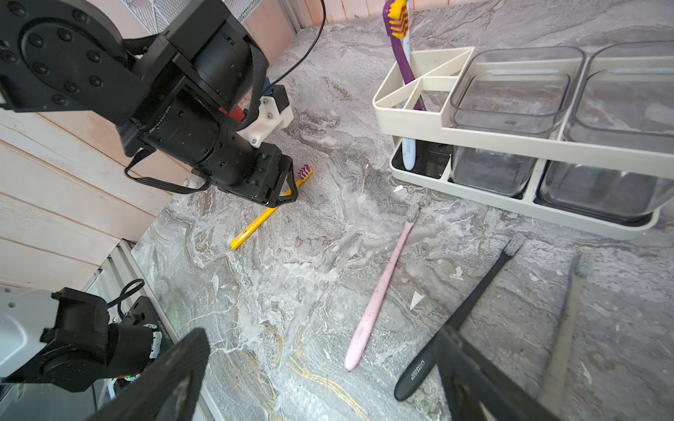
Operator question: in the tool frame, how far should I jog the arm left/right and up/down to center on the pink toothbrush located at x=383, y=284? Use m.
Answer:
0.066 m to the right, then 0.103 m down.
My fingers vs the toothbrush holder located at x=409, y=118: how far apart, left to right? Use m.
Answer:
0.080 m to the right.
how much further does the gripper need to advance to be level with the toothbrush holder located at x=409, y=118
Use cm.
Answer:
17.5 cm.
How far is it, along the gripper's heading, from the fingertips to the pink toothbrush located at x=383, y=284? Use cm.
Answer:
13.9 cm.
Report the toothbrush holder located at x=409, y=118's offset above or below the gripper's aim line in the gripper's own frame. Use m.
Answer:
0.059 m up.
